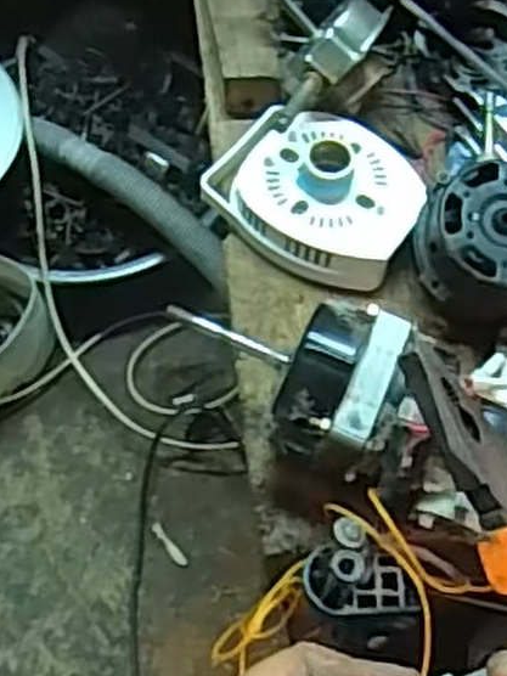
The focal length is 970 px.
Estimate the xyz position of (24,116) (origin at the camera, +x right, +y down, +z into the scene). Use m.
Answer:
(-0.201, -0.196, 0.850)

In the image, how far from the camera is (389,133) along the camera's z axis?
631 mm

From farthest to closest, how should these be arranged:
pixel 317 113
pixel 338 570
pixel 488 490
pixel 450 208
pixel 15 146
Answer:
pixel 15 146 → pixel 317 113 → pixel 450 208 → pixel 338 570 → pixel 488 490

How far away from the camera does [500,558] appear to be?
0.325m

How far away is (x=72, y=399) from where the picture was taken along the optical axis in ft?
3.028

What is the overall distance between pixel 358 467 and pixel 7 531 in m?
0.469

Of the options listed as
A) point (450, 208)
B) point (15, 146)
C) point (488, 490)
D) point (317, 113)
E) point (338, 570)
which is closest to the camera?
point (488, 490)

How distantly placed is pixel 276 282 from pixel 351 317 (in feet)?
0.359

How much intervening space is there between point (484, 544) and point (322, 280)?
0.919 ft

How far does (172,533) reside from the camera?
859mm

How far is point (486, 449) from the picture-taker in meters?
0.337

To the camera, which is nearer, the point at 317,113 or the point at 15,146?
the point at 317,113

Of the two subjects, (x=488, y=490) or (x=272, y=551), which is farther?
(x=272, y=551)

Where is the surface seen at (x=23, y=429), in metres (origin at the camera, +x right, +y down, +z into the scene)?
(-0.209, 0.082, 0.907)

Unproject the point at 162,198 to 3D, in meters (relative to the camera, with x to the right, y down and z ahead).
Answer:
(-0.081, -0.125, 0.864)

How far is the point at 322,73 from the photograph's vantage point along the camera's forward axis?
0.587 m

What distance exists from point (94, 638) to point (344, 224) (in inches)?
17.22

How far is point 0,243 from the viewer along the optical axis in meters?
0.888

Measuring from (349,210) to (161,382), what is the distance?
1.316ft

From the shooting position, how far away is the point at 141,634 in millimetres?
824

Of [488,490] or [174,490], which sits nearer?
[488,490]

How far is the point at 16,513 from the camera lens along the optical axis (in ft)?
2.848

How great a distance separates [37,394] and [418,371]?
64.4 centimetres
